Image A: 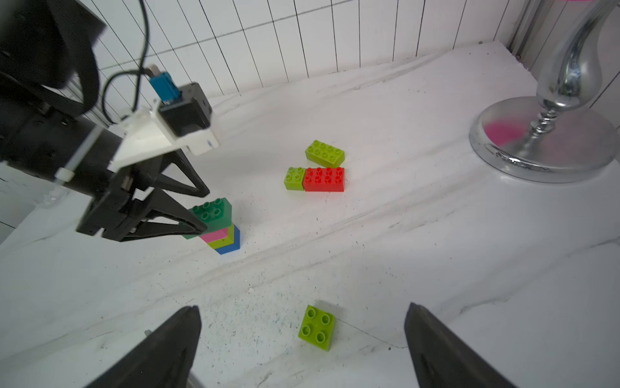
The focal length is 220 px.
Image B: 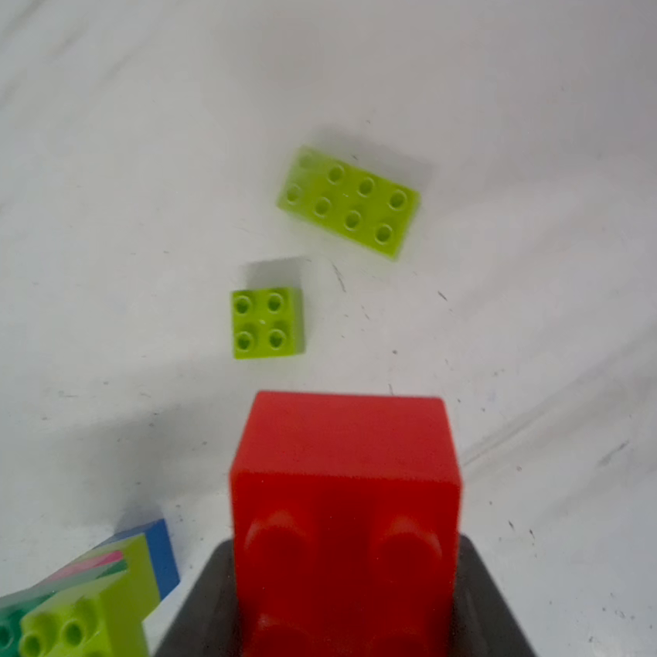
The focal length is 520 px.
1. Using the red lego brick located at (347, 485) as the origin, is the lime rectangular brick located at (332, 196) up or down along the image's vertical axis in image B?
up
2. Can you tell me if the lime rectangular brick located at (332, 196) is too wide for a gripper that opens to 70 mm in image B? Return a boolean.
False
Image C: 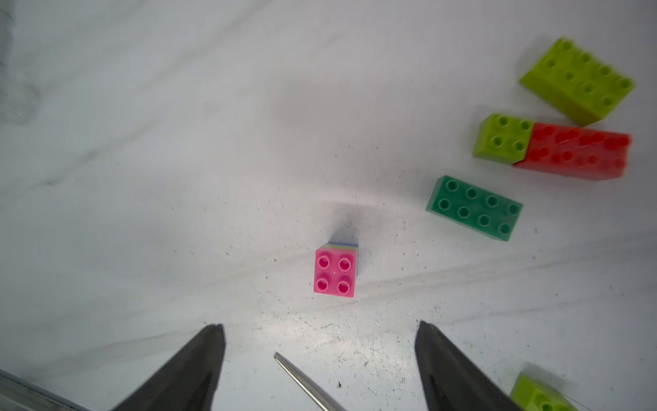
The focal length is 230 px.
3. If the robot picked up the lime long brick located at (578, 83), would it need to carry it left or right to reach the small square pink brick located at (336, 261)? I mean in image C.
left
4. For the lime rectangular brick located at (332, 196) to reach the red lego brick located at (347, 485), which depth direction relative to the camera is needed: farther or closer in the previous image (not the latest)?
closer
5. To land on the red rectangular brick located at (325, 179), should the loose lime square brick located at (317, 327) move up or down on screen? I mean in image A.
up
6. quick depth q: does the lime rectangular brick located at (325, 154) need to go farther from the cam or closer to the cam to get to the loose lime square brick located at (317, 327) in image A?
closer
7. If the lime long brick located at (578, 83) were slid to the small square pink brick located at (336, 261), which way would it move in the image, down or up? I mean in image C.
down
